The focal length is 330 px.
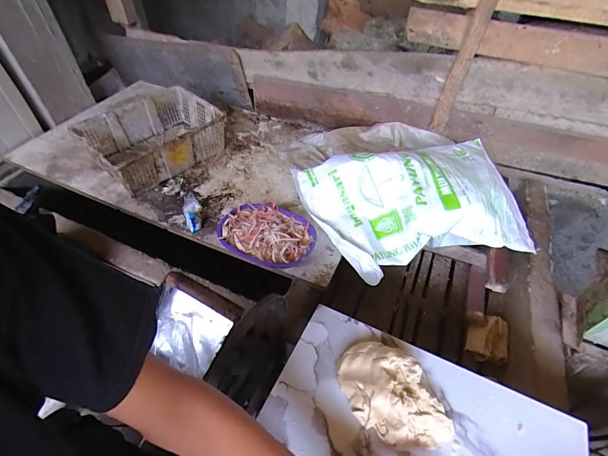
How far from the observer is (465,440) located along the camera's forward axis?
0.536 m

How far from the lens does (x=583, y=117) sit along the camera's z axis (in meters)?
1.204

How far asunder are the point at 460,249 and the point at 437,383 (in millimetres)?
591

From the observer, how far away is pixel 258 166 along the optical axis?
1.288 meters

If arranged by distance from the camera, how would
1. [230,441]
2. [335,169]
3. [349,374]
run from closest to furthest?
[230,441] < [349,374] < [335,169]

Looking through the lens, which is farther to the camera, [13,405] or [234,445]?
[234,445]

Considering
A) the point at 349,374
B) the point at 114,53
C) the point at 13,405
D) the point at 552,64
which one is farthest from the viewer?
the point at 114,53

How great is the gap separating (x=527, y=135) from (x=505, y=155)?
4.09 inches

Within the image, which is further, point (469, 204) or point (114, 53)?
point (114, 53)

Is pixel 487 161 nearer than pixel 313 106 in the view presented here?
Yes

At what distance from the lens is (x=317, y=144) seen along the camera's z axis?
1.291 metres

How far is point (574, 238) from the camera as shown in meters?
1.437

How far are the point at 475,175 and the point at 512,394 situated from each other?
65.9 centimetres

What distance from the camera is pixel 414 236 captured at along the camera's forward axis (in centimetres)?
96.6

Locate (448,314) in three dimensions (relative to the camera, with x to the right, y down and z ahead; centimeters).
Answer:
(48.0, 28.7, 110.5)

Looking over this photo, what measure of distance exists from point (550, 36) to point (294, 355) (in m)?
1.287

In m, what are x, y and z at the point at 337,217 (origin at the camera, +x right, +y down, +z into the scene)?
(0.107, -0.034, 1.050)

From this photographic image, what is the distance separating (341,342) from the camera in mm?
642

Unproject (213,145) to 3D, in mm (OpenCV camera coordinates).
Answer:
(-352, -322, 1300)

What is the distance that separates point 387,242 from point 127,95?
138.1 centimetres

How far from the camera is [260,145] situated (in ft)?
4.462

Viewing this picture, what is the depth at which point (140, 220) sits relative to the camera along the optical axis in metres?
1.123

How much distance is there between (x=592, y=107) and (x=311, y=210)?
3.489ft
